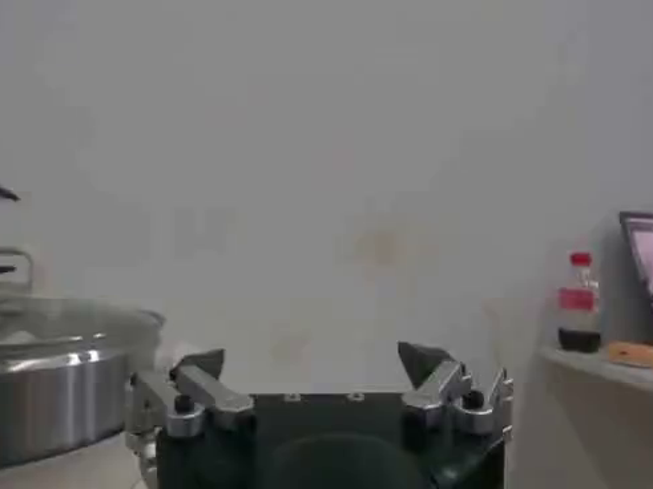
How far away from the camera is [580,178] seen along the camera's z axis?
0.90 metres

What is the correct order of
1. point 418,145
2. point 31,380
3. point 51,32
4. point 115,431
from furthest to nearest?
point 418,145 > point 51,32 > point 115,431 > point 31,380

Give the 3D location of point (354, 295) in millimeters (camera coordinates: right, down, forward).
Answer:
(48, 91, 782)

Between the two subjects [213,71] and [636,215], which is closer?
[213,71]

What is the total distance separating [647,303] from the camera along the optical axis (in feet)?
2.81

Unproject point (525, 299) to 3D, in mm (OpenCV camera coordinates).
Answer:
(382, 107, 863)

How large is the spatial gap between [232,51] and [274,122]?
0.455ft

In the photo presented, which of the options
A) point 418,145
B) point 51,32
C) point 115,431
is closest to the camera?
point 115,431

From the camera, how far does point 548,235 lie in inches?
34.55

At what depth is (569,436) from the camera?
0.87m

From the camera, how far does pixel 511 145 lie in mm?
861

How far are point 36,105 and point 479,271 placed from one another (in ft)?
2.67

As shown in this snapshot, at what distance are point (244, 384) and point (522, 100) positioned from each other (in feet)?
2.45

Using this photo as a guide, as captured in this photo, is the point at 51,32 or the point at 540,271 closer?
the point at 51,32

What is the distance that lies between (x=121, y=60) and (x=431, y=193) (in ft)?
1.90

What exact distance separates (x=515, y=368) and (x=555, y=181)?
373 mm

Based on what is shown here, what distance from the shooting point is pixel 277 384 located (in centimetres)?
74.7

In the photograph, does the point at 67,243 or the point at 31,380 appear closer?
the point at 31,380

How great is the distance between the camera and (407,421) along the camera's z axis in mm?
128

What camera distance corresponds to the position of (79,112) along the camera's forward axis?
2.178 feet

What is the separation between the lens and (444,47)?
829 mm

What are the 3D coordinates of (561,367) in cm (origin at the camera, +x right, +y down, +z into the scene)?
(45.5, 23.9, 87.0)

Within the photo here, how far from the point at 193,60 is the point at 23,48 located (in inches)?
10.22
